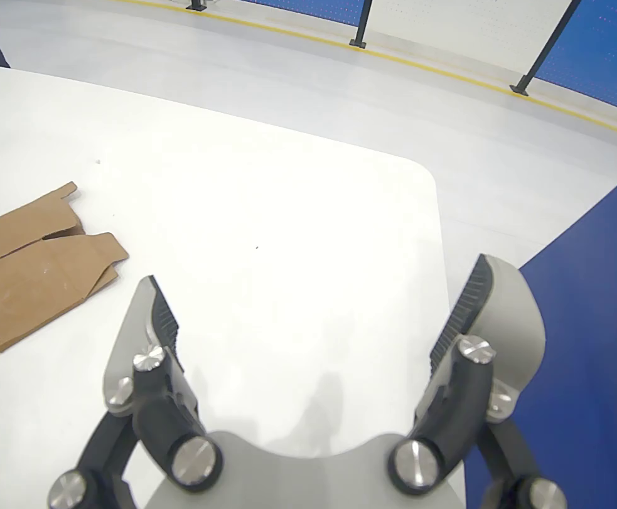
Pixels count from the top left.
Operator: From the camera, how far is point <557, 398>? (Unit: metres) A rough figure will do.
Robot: Looks like 0.24 metres.
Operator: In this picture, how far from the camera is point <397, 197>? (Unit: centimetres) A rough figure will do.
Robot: Close to 45 centimetres.
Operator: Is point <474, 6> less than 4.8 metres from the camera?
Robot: yes
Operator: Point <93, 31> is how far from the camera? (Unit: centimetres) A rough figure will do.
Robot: It's roughly 213 centimetres from the lens.
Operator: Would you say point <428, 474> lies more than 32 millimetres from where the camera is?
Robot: yes
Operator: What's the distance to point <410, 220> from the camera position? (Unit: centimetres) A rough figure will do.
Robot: The camera is 42 centimetres from point <410, 220>.
